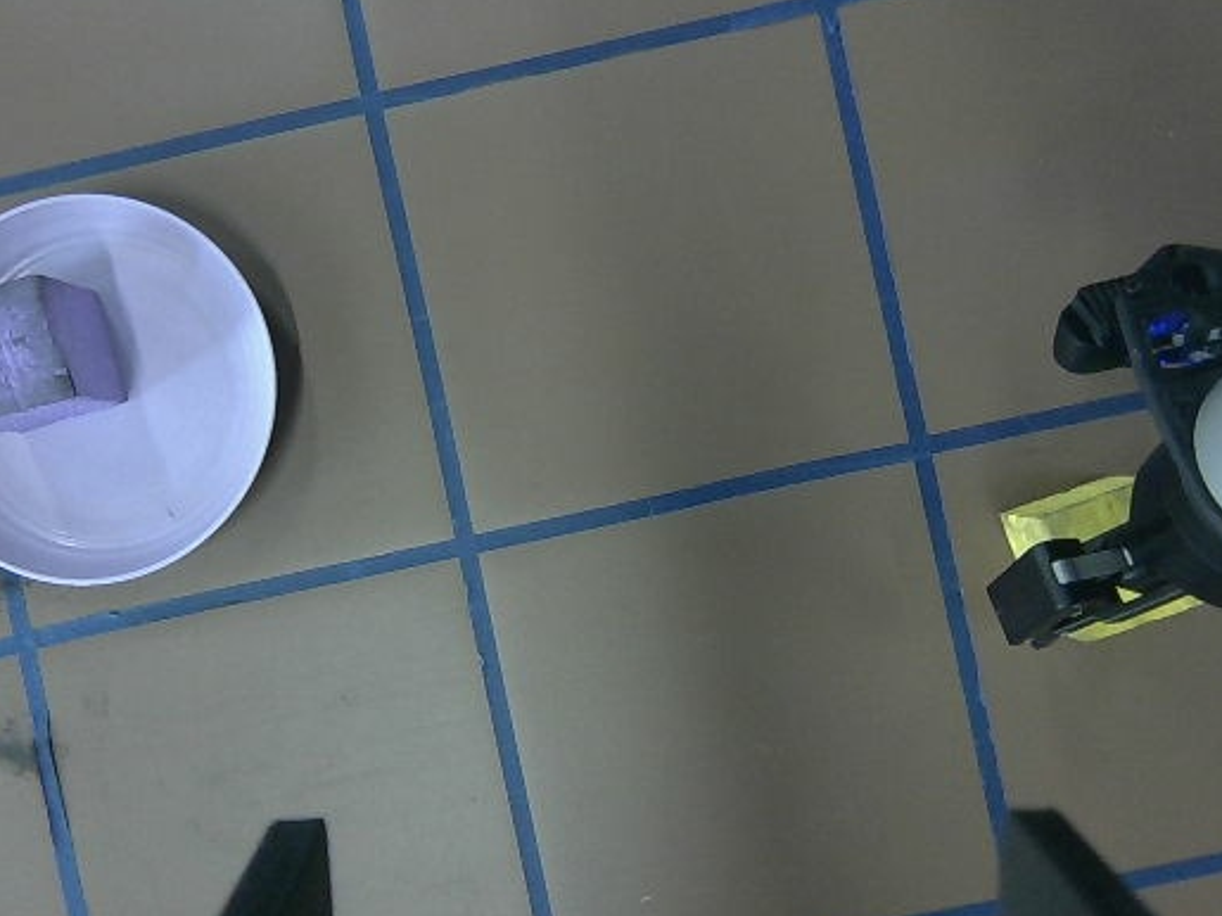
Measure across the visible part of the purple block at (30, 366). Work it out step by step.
Actual size: about 6.9 cm
Edges: (9, 283), (45, 423)
Apparent size = sqrt((45 - 9)^2 + (423 - 283)^2) = 145 px
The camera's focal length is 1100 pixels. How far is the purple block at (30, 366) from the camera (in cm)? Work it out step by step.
Depth = focal length * actual size / apparent size = 1100 * 6.9 / 145 = 52.3 cm
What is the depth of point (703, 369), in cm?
57.1
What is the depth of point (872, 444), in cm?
56.7
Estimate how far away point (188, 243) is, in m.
0.564
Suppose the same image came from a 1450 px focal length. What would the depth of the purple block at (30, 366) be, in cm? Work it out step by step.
Depth = focal length * actual size / apparent size = 1450 * 6.9 / 145 = 69.0 cm
